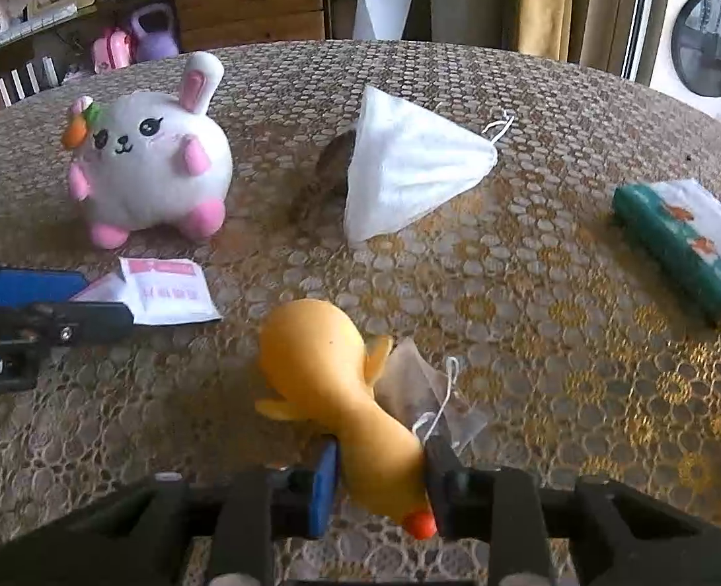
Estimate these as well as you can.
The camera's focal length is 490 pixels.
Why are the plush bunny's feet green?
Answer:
They're pink, not green.
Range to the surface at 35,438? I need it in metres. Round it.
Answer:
0.20 m or so.
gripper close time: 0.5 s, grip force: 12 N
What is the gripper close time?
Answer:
0.5 s
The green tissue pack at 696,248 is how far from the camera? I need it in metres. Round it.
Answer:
I'd say 0.24 m.
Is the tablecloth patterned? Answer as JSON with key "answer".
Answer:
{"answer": "yes"}
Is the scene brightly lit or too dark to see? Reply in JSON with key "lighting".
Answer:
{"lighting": "brightly lit"}
